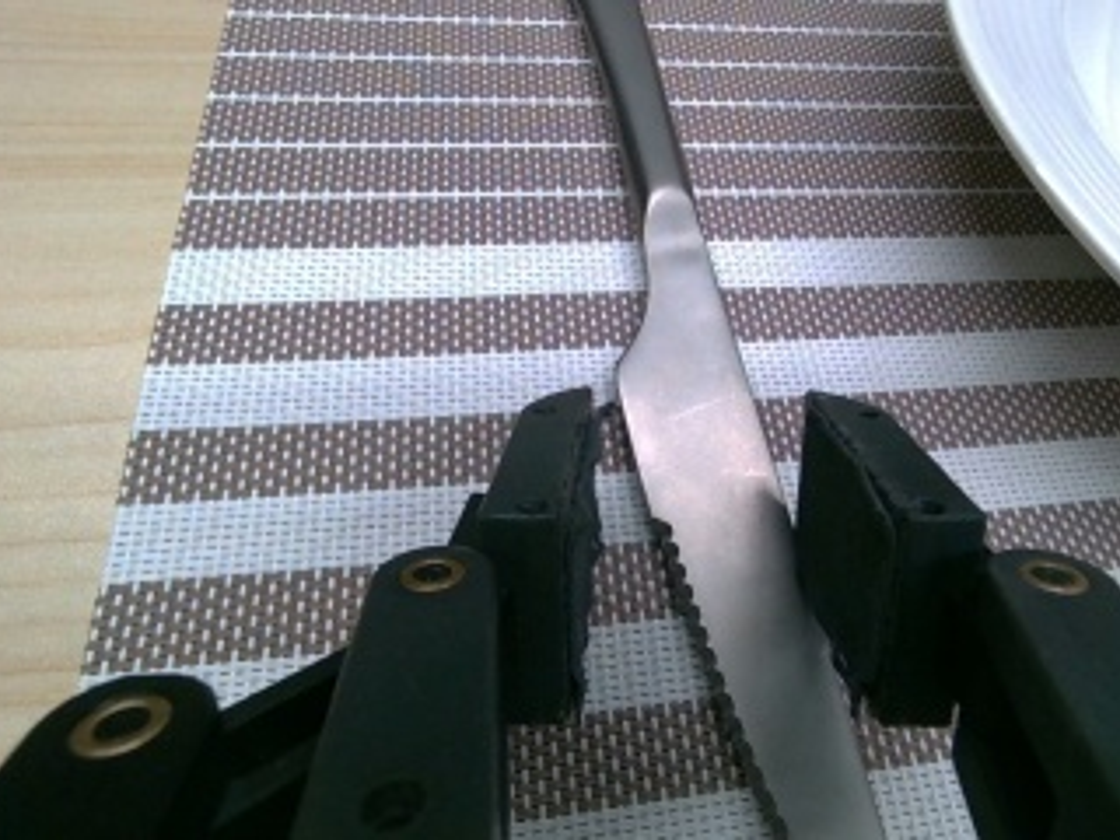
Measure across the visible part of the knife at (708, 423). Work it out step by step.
Real size ≈ 2.0 cm
Endpoints: (634, 445), (755, 410)
Apparent size = √((755 − 634)² + (445 − 410)²) = 126 px
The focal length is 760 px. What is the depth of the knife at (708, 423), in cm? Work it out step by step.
Depth = focal length × real size ÷ apparent size = 760 × 2.0 ÷ 126 = 12.1 cm
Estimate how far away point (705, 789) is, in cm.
9.6
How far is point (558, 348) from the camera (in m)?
0.13
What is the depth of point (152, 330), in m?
0.12
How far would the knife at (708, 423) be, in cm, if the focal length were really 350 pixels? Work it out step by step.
Depth = focal length × real size ÷ apparent size = 350 × 2.0 ÷ 126 = 5.6 cm
